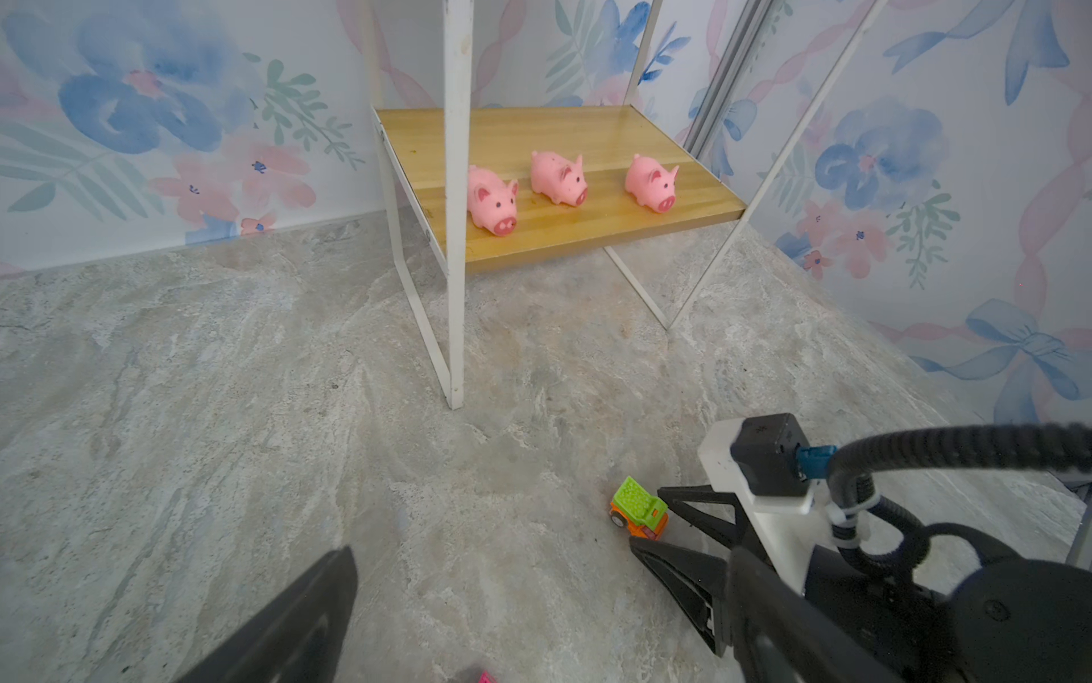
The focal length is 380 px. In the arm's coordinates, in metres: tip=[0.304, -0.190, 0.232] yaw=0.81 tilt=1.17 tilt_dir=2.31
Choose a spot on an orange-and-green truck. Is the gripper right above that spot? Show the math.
Orange-and-green truck: at (638, 510)
Going straight down, the gripper lands at: (480, 650)
Gap right in the picture ~ 0.119 m
Gap up in the picture ~ 0.083 m
Picture right, in the arm's axes = (cos(yaw), sin(yaw)) = (cos(0.81), sin(0.81)) = (0.689, 0.724)
Picture up, in the arm's axes = (-sin(yaw), cos(yaw)) = (-0.724, 0.689)
Move = gap right * picture right + gap up * picture up = 0.119 * (0.689, 0.724) + 0.083 * (-0.724, 0.689) = (0.022, 0.143) m
Target = tip + move = (0.304, -0.190) + (0.022, 0.143) = (0.326, -0.047) m
Length of the move = sqrt(0.022**2 + 0.143**2) = 0.145 m
Lined up (within 0.02 m)? 0.145 >= 0.02, so no
